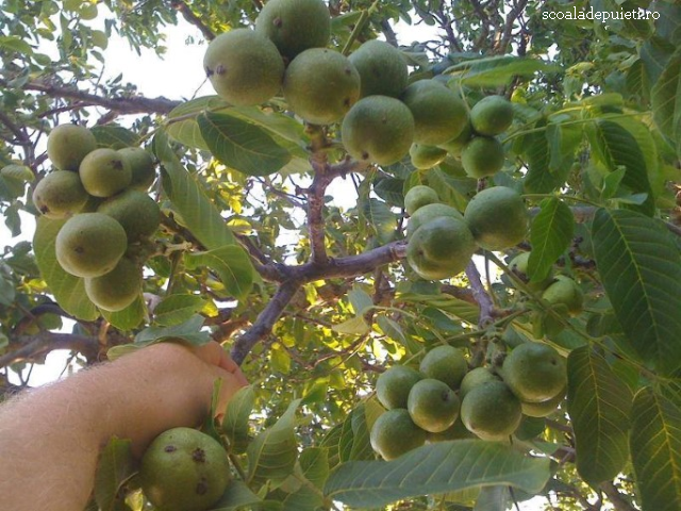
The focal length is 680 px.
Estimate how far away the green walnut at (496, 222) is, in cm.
47.3
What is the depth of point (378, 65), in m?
0.471
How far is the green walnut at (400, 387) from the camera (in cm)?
48.1
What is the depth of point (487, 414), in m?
0.438
